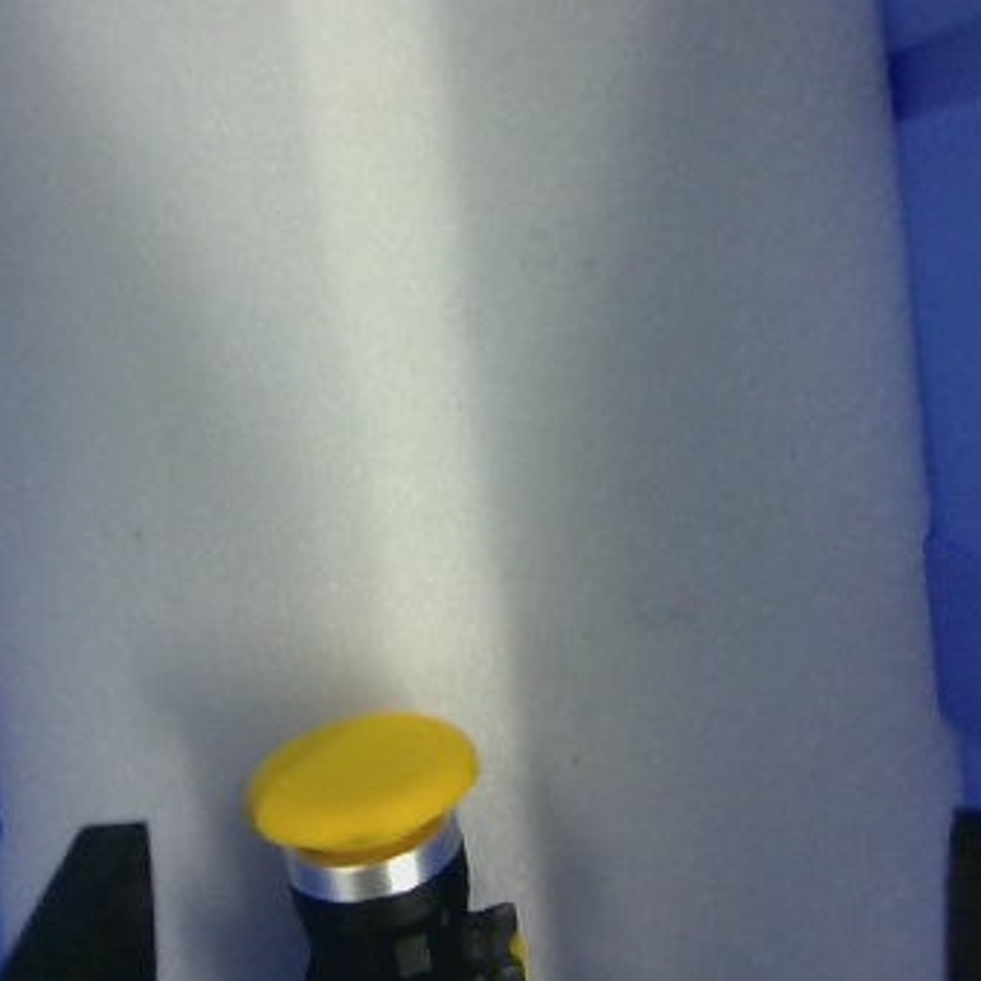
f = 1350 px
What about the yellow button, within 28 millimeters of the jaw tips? No
